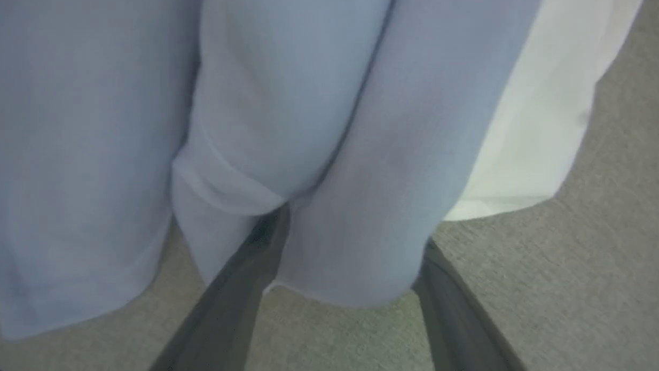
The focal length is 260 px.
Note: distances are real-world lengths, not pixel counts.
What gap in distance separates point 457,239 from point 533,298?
0.129 ft

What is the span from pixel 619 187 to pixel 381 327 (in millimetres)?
108

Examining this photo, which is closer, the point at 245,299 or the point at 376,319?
the point at 245,299

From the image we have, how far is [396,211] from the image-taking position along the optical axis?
0.218 ft

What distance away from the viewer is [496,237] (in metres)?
0.10

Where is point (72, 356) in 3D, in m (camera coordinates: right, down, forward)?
(-0.090, 0.060, 0.087)

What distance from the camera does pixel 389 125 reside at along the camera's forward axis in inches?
2.55

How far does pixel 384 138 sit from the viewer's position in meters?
0.07

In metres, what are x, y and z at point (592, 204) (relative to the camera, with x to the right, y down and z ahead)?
(0.101, 0.007, 0.098)

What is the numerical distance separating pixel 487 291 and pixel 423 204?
0.185 feet

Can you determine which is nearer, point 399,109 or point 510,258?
point 399,109

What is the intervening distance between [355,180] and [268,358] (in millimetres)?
70

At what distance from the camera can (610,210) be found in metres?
0.10

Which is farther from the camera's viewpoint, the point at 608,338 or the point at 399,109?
the point at 608,338

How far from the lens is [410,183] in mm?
64

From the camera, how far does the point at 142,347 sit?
0.288 ft

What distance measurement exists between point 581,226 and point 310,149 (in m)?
0.11

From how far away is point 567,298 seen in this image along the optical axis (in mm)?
99

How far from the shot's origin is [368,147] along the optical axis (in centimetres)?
6.7

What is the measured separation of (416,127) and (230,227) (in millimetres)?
62

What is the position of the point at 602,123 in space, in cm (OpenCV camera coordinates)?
(10.4, -2.4, 9.6)
